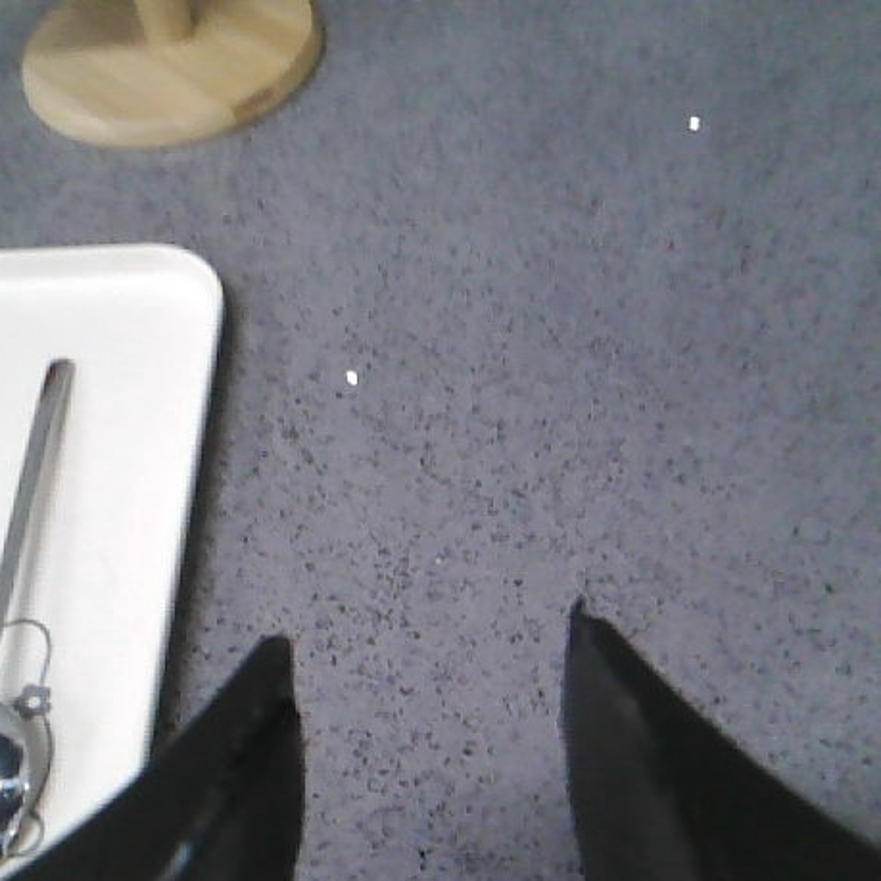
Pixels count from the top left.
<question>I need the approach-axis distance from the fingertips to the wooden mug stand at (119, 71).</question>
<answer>Something like 15.8 inches.</answer>
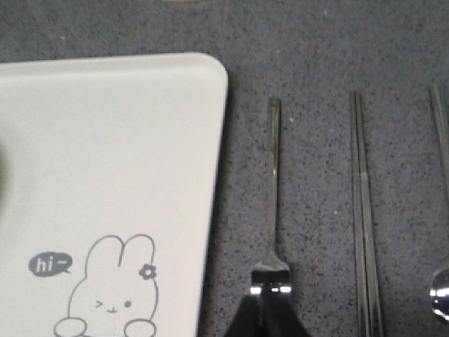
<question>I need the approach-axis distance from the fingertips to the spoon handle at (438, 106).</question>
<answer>Something like 9.1 inches.</answer>
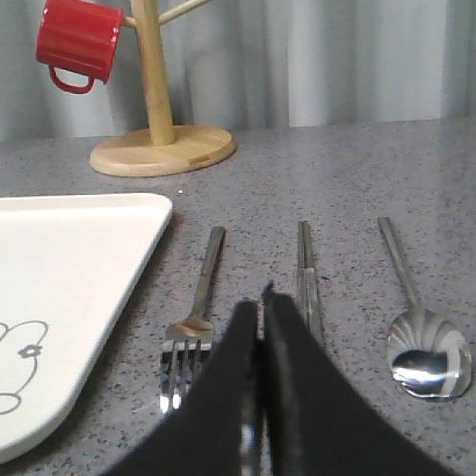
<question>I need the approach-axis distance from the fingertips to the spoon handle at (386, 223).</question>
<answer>Something like 10.7 inches.</answer>
